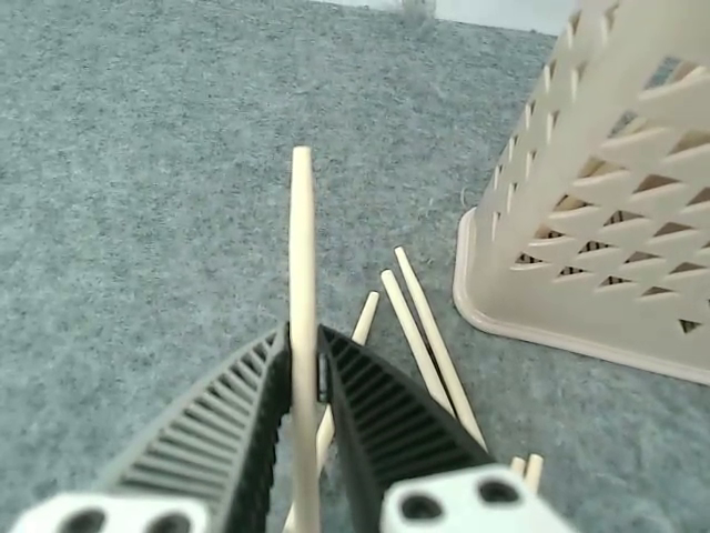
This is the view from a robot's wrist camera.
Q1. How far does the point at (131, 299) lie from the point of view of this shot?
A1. ~20.9 cm.

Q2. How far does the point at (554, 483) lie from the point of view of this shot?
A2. ~19.0 cm.

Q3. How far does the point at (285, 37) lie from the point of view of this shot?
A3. ~32.6 cm.

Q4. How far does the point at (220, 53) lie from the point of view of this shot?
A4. ~30.8 cm.

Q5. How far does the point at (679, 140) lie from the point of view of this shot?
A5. ~13.3 cm.

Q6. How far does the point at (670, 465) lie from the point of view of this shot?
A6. ~19.9 cm.

